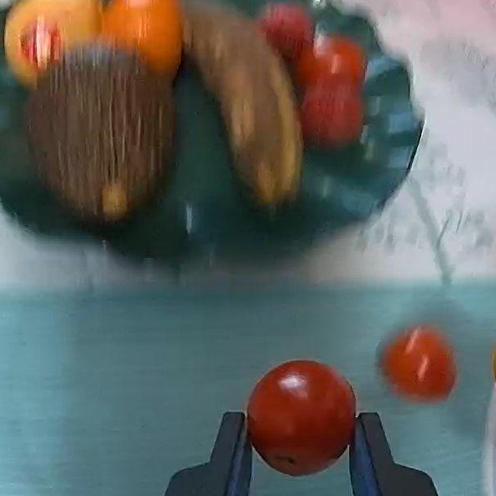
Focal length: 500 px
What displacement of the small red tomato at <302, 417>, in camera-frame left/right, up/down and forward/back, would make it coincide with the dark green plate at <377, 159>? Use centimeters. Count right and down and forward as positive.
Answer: 3.8, -9.4, 11.9
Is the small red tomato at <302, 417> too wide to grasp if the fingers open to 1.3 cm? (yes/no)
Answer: Yes
